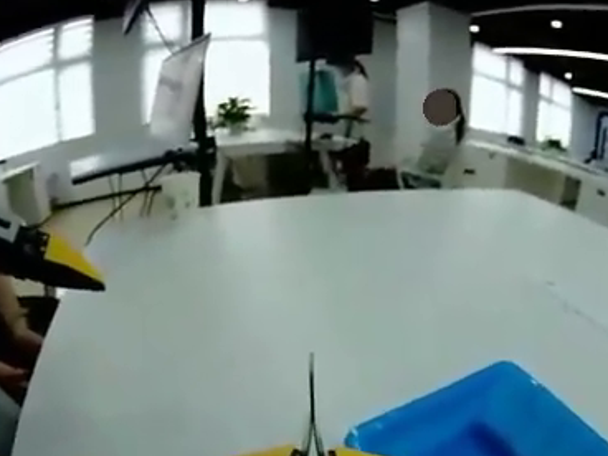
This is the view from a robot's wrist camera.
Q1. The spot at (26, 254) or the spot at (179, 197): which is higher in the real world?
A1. The spot at (26, 254).

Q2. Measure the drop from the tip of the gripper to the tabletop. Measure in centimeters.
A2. About 7.2 centimeters.

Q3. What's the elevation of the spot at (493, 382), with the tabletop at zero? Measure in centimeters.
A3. About 4.6 centimeters.

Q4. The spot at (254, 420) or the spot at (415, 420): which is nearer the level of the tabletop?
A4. The spot at (254, 420).

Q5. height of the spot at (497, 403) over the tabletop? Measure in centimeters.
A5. About 3.1 centimeters.

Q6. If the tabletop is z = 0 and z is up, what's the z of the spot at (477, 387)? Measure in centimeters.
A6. About 4.7 centimeters.

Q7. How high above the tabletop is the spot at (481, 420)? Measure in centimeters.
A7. About 1.7 centimeters.

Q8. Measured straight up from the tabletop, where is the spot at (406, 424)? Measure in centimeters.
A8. About 4.4 centimeters.

